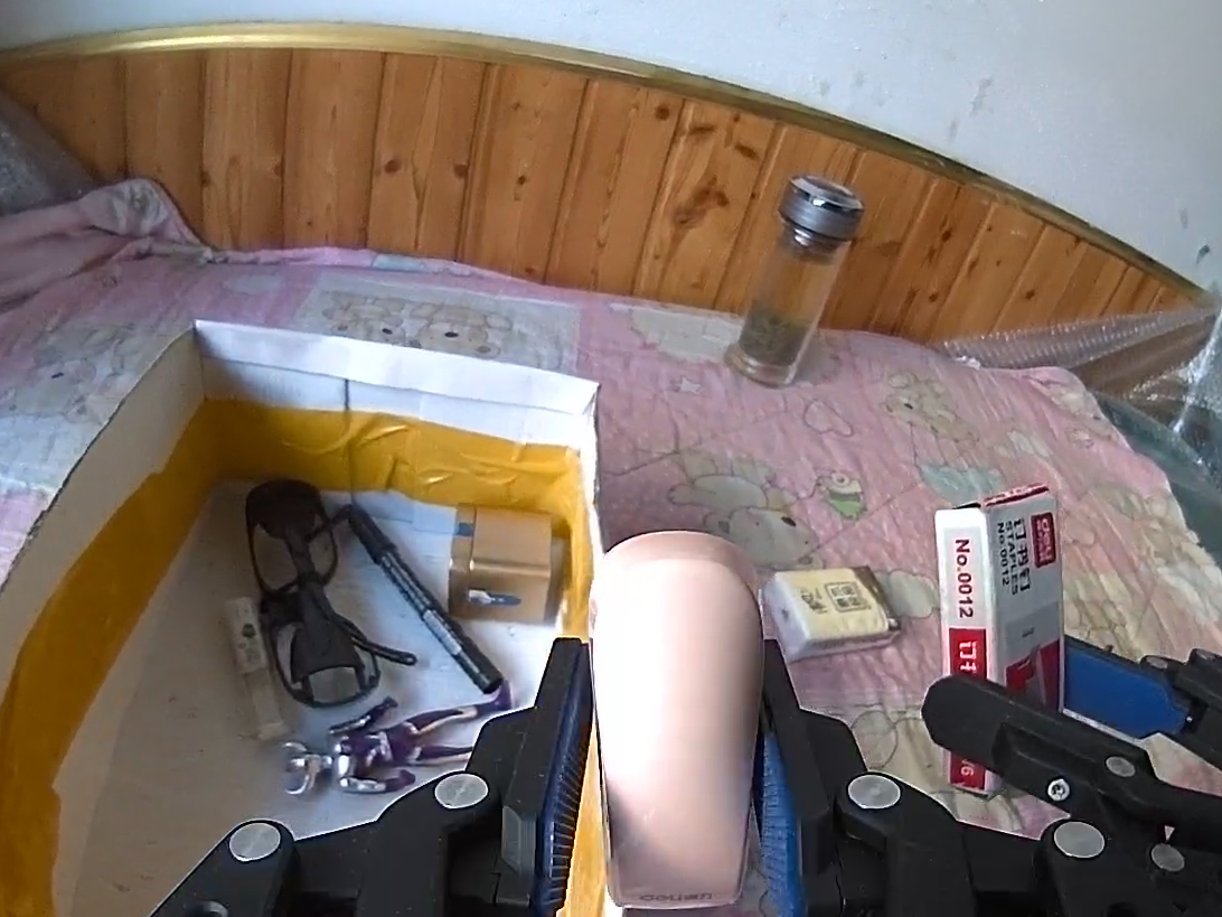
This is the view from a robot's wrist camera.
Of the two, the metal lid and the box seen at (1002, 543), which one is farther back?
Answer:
The metal lid
